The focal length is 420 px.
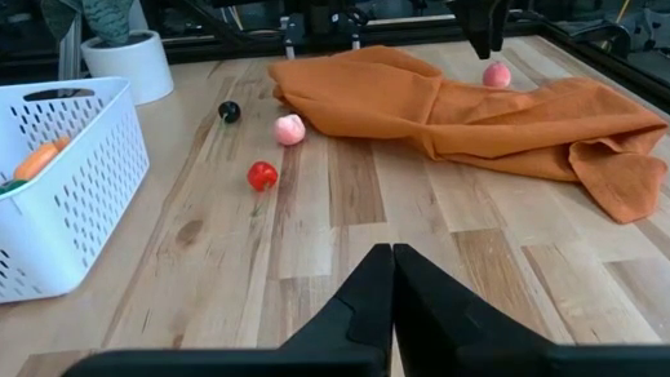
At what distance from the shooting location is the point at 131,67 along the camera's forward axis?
555 millimetres

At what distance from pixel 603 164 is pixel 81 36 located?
0.659m

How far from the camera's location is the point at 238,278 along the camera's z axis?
11.30 inches

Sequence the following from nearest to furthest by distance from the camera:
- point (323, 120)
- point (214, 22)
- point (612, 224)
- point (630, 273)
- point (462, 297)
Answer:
1. point (462, 297)
2. point (630, 273)
3. point (612, 224)
4. point (323, 120)
5. point (214, 22)

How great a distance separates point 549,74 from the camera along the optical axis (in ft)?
1.812

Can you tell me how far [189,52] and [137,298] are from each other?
1.753 feet

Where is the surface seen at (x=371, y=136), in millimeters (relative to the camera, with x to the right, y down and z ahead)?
(37, -52, 418)

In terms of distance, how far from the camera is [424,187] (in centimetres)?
35.1

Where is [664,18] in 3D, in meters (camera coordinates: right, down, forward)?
(3.134, -1.618, 3.816)

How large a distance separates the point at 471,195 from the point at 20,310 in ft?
1.086

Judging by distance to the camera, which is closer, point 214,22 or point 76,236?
point 76,236

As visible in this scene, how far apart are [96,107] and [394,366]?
0.340m

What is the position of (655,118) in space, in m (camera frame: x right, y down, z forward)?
(0.273, -0.060, 0.342)

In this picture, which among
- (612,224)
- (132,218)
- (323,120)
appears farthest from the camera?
(323,120)

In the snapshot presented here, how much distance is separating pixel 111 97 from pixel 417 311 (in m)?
0.390

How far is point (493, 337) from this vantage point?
0.195 ft

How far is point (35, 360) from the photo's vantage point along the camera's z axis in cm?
24.9

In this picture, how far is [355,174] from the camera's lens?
37.4 centimetres

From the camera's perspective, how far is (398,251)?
0.100 m

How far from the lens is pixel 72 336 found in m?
0.260

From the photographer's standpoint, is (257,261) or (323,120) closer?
(257,261)

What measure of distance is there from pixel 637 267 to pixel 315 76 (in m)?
0.369

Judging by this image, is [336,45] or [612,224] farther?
[336,45]
